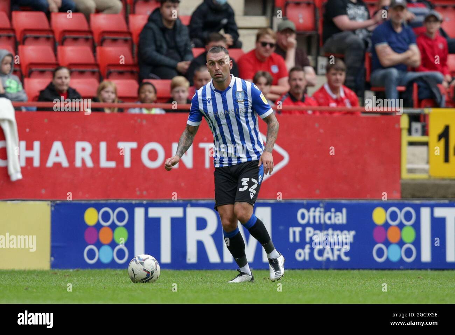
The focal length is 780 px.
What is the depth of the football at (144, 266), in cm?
775.4
